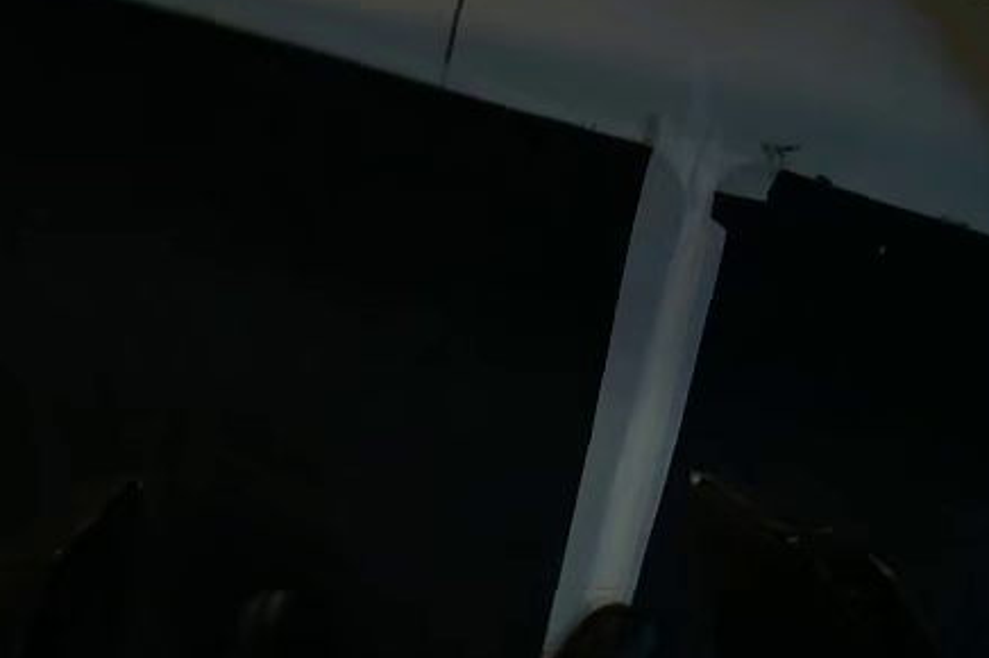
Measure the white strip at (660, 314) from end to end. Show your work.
Physical size ≈ 38.2 cm
Endpoints: (593, 609), (707, 111)
Size in pixels = √((707 - 593)² + (609 - 111)²) = 511 px
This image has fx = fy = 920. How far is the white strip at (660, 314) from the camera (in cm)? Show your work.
Depth = focal length × physical size / size in pixels = 920 × 38.2 / 511 = 68.8 cm
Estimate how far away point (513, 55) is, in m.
0.660
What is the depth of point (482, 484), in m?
0.668
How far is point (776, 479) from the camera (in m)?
0.712
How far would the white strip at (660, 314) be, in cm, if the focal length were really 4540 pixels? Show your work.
Depth = focal length × physical size / size in pixels = 4540 × 38.2 / 511 = 339.4 cm
